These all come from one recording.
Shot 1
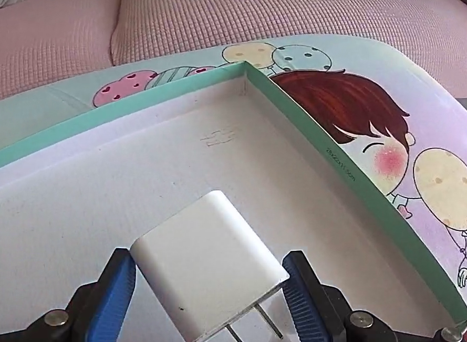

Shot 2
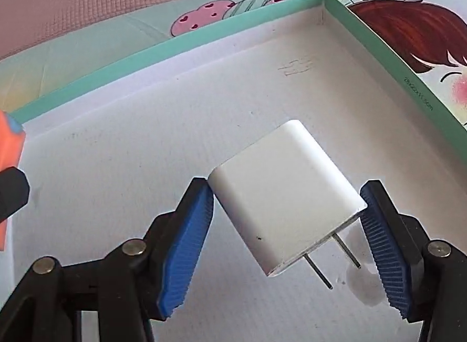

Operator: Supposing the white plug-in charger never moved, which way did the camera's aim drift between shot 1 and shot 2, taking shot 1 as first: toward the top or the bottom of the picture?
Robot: the bottom
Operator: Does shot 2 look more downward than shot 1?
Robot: yes
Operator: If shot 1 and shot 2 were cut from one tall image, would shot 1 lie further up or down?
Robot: up
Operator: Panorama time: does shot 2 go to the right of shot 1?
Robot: no
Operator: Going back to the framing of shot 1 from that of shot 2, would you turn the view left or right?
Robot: right
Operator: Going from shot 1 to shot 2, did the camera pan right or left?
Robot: left
